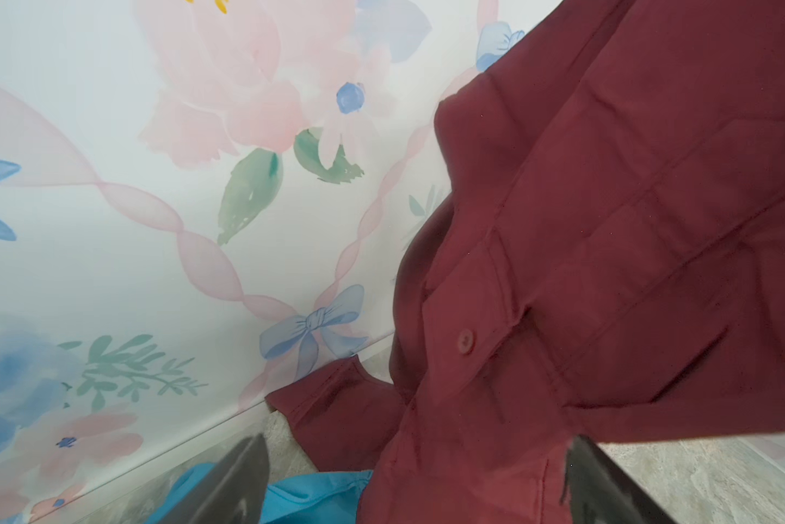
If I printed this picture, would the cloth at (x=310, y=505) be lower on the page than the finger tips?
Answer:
Yes.
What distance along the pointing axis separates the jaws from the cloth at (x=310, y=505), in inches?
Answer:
Around 4.8 in to go.
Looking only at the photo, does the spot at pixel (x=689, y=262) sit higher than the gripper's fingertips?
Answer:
Yes.
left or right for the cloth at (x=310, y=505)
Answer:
Left, I think.
